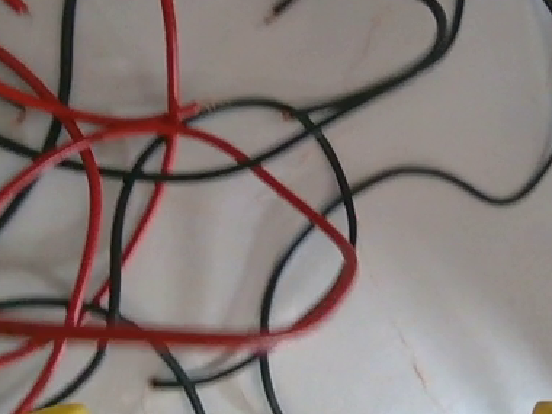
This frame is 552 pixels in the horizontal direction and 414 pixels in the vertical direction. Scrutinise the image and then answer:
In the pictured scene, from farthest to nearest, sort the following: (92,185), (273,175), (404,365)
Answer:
(404,365)
(273,175)
(92,185)

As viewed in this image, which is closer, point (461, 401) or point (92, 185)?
point (92, 185)

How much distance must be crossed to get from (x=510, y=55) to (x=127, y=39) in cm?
16.7

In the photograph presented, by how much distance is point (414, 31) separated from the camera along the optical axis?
22.3 centimetres

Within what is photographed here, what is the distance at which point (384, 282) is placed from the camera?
227 millimetres

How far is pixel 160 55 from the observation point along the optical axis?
17.8 centimetres

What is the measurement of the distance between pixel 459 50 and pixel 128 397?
0.18 metres

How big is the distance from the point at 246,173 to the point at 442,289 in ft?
0.34

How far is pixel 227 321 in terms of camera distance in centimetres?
19.5

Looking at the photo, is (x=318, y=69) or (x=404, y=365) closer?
(x=318, y=69)

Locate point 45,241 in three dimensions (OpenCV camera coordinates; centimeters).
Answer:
(-6.6, 1.0, 16.7)

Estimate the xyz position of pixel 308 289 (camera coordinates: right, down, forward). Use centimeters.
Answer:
(1.2, 3.1, 21.0)

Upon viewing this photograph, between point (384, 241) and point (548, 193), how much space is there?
3.97 inches

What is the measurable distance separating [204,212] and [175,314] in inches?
1.35

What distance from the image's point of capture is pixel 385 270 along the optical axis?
0.23 meters

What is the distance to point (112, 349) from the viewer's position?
0.585 feet

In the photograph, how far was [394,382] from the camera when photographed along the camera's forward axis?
0.23 m

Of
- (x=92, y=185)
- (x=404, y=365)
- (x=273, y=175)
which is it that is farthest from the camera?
(x=404, y=365)

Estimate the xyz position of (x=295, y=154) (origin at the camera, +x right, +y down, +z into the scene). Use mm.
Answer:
(7, -18, 203)

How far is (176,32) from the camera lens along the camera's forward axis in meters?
0.18

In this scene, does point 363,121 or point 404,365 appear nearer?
point 363,121

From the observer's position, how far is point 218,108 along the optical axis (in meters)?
0.19

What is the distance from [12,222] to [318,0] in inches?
4.89
